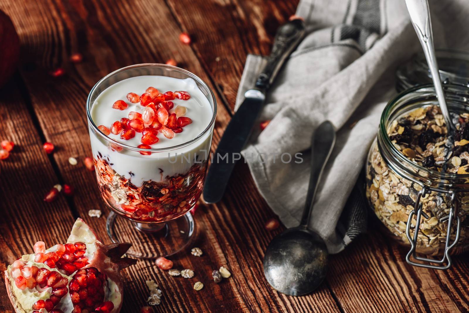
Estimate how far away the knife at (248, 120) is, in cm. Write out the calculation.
Opposite edges: (297, 18), (204, 201)
Real size across the view ≈ 14.9 cm
Apparent size = √((297 − 204)² + (201 − 18)²) = 205 px
Focal length ≈ 1030 px
Depth = focal length × real size / apparent size = 1030 × 14.9 / 205 = 74.9 cm
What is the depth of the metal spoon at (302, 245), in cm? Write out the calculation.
Opposite edges: (318, 125), (307, 294)
Real size across the view ≈ 11.1 cm
Apparent size = √((318 − 307)² + (294 − 125)²) = 169 px
Depth = focal length × real size / apparent size = 1030 × 11.1 / 169 = 67.7 cm
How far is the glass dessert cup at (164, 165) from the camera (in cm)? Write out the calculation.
Opposite edges: (151, 63), (151, 258)
Real size across the view ≈ 12.1 cm
Apparent size = 258 − 63 = 195 px
Depth = focal length × real size / apparent size = 1030 × 12.1 / 195 = 63.9 cm
